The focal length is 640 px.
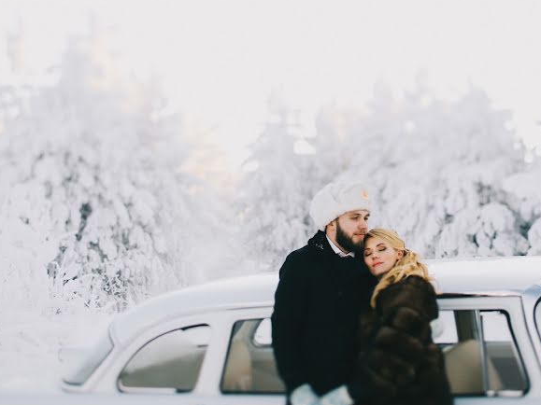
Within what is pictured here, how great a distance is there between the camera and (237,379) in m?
3.14

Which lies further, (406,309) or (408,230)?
(408,230)

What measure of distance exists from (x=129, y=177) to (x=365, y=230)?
700 inches

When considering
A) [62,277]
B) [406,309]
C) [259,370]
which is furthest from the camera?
[62,277]

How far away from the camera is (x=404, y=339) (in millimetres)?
2636

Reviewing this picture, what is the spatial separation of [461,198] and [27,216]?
14242 mm

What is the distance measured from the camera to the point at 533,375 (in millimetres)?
2743

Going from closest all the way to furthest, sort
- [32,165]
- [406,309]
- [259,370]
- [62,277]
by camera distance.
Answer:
[406,309], [259,370], [62,277], [32,165]

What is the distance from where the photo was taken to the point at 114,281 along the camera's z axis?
1952cm

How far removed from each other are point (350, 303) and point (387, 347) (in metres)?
0.39

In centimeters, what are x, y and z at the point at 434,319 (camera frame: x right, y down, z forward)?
(72, 52, 279)

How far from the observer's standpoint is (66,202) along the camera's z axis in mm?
19413

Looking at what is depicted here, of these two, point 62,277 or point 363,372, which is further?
point 62,277

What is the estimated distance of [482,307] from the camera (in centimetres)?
289

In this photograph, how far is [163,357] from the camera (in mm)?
3460

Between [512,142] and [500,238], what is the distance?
4.00 meters

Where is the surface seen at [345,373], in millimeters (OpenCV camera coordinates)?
(343, 786, 2901)

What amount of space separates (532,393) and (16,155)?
63.6 feet

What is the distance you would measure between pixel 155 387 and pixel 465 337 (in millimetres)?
1589

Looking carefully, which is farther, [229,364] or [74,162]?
[74,162]

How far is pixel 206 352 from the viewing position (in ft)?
10.4

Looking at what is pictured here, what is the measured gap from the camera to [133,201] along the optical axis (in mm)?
19916

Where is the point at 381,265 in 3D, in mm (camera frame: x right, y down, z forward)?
(520, 295, 2966)
